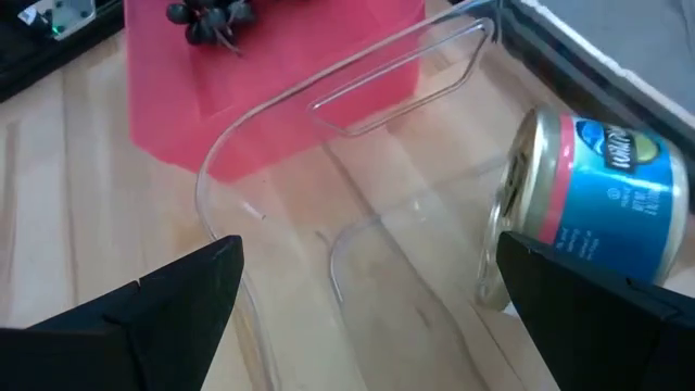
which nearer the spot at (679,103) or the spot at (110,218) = the spot at (679,103)
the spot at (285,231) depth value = 0.227 m
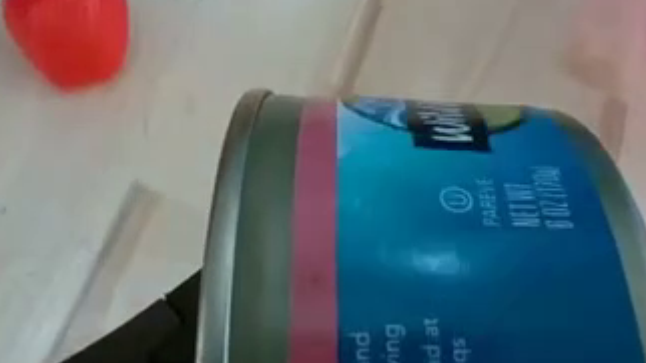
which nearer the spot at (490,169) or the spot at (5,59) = the spot at (490,169)
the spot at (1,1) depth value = 0.241 m
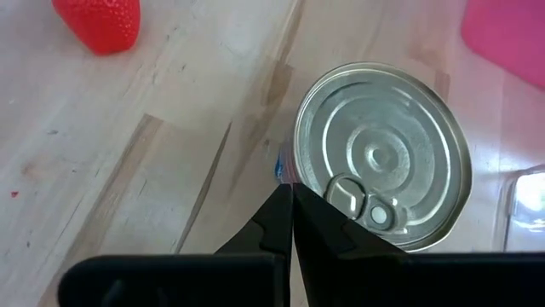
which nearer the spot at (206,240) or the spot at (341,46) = the spot at (206,240)
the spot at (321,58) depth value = 0.181 m
